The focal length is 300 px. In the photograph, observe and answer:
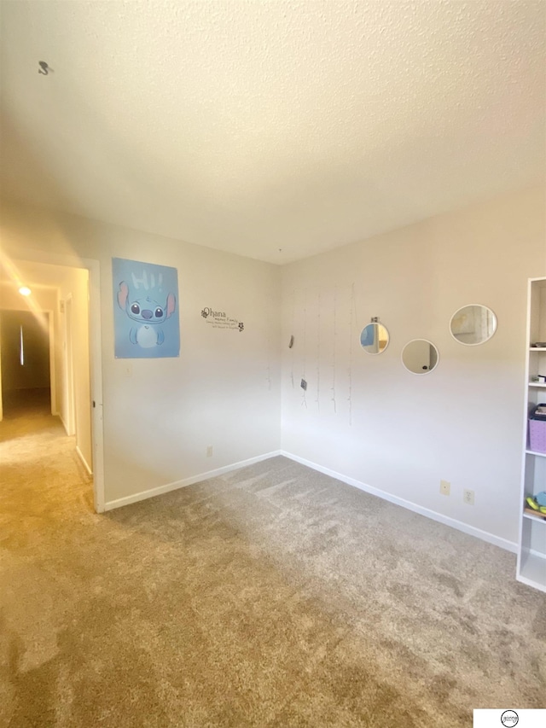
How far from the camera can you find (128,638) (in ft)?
4.84

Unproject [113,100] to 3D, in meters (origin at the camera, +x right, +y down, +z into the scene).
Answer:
(-0.68, -1.13, 1.28)

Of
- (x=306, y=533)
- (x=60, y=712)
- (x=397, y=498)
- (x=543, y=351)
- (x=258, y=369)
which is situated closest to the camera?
(x=60, y=712)

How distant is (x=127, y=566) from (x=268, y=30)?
2790 mm

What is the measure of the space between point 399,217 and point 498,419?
175 cm

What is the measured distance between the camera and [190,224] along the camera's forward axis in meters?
2.61

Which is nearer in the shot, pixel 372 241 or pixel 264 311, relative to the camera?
pixel 372 241

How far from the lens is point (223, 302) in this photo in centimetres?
337

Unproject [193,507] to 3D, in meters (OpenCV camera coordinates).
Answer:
(-0.72, 1.29, 2.71)

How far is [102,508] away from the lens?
8.60 feet

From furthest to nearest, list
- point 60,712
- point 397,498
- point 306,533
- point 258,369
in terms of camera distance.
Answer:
point 258,369, point 397,498, point 306,533, point 60,712

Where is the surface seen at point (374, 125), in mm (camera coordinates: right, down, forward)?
(484, -1140, 1437)

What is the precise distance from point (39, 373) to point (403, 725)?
37.8ft

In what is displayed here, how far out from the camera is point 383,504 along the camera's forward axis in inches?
110

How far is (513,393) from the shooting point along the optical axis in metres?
2.12

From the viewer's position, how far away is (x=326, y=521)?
251 cm

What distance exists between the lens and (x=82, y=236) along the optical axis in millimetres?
2479

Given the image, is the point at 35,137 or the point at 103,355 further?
the point at 103,355

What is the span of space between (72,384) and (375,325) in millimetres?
4340

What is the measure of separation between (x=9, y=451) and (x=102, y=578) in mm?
3265

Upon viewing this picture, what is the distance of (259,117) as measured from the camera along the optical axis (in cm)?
138

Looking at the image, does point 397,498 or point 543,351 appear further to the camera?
point 397,498

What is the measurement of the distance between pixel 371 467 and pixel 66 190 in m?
3.41
